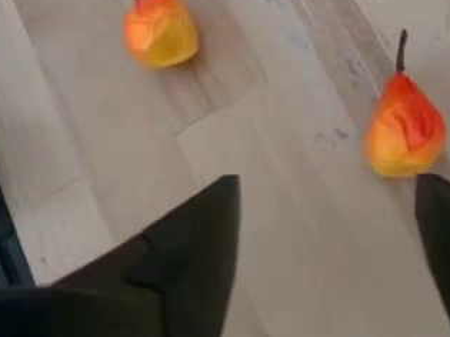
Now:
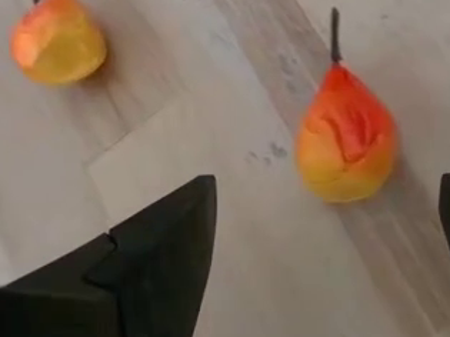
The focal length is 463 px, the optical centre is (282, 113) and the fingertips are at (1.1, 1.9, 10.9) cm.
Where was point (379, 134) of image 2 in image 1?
[434, 130]
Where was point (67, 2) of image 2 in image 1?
out of view
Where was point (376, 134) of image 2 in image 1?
[433, 130]
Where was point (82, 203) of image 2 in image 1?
[169, 167]
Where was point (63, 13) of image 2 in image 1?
[172, 8]
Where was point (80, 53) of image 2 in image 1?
[182, 42]
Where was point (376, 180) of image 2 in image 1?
[427, 163]
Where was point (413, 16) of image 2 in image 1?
out of view
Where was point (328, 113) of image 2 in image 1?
[396, 111]
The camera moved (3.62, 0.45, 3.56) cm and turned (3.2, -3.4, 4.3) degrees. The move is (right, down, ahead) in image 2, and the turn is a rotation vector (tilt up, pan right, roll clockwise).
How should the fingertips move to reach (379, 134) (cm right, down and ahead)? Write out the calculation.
Match in image 1: (434, 130)
Lens distortion: small
Corrected for the turn = (434, 130) rotated by (-3.2, 3.4, -4.3) degrees = (467, 144)
Disparity in x = 467 - 379 = 88 px
Pixels from centre = 467 - 282 = 185 px
Depth = (focal length · move right - pixels from centre · move ahead) / disparity = (463 · 3.62 - 185 · 3.56) / 88 = (1676.06 - 658.6) / 88 = 1017.46 / 88 = 11.6 cm
Right of the camera = (x - centre x) · depth / focal length = (379 - 282) · 11.6 / 463 = 2.4 cm
Down from the camera = (y - centre y) · depth / focal length = (134 - 113) · 11.6 / 463 = 0.5 cm
Offset = (right, down, depth) - fingertips = (2.4, 0.5, 11.6) - (1.1, 1.9, 10.9) = (1.3, -1.4, 0.7) cm
Is that point where the fingertips would close? maybe
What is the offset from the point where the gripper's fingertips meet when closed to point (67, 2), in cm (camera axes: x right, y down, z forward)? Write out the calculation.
Match in image 1: out of view, so can't triangulate
Depth by eye ≈ 15.5 cm
Right of the camera = (x - centre x) · depth / focal length = (67 - 282) · 15.5 / 463 = -7.2 cm
Down from the camera = (y - centre y) · depth / focal length = (2 - 113) · 15.5 / 463 = -3.7 cm
Offset = (right, down, depth) - fingertips = (-7.2, -3.7, 15.5) - (1.1, 1.9, 10.9) = (-8.3, -5.6, 4.6) cm
Is that point where the fingertips would close? no
